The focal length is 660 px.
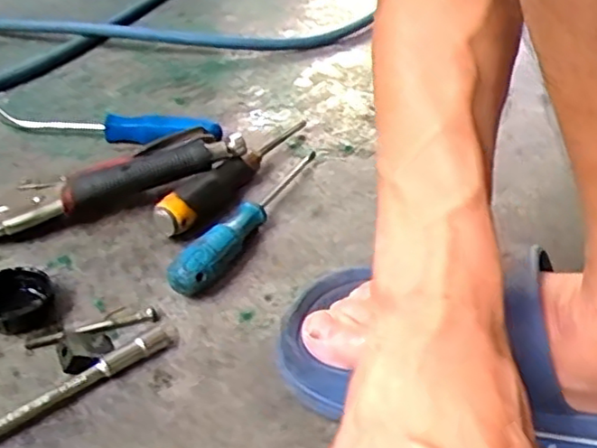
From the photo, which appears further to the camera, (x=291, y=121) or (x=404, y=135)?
(x=291, y=121)

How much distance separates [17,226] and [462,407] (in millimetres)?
341

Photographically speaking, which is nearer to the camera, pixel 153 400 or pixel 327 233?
pixel 153 400

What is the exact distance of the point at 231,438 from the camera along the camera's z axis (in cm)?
36.2

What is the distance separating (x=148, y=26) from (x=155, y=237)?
1.202 feet

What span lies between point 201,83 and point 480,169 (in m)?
0.458

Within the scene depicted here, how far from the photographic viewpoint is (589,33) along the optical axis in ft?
0.693

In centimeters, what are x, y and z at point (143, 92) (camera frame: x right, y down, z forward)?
(-15.5, -13.2, 66.9)

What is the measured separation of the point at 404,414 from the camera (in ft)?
0.862

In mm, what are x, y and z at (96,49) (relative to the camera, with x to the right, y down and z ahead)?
(-217, -188, 721)

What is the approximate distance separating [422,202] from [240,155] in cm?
26.1

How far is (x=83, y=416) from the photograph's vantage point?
1.213ft

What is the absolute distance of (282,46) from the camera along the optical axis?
30.24 inches

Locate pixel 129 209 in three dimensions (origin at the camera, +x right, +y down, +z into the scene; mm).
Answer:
(-130, -11, 514)

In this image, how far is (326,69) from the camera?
742mm

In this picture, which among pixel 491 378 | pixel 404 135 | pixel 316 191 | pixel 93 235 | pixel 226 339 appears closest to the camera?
pixel 491 378

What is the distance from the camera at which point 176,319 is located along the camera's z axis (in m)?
0.432

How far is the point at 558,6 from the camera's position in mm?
210

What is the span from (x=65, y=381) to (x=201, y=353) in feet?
0.258

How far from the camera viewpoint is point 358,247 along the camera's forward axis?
1.634 feet

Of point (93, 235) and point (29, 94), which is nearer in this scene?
point (93, 235)

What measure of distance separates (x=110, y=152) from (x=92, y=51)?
19.5 centimetres

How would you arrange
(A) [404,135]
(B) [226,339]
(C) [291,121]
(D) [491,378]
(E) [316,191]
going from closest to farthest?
(D) [491,378] → (A) [404,135] → (B) [226,339] → (E) [316,191] → (C) [291,121]
